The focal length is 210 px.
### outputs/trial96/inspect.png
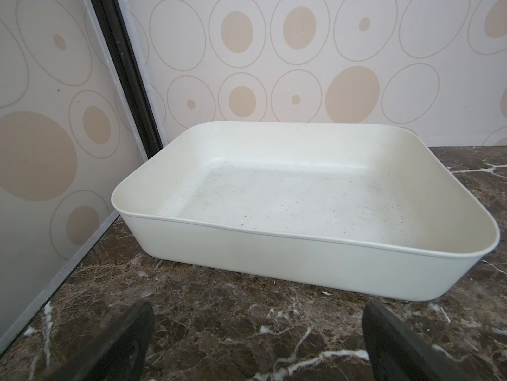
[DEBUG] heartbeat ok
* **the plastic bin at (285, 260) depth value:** 19.5 centimetres
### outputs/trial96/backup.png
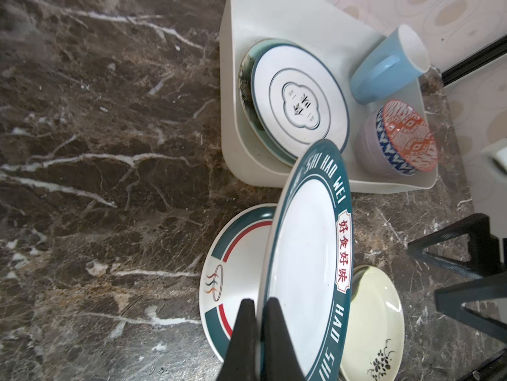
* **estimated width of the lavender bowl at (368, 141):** 12.7 centimetres
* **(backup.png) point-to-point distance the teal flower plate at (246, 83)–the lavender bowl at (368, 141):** 20.3 centimetres
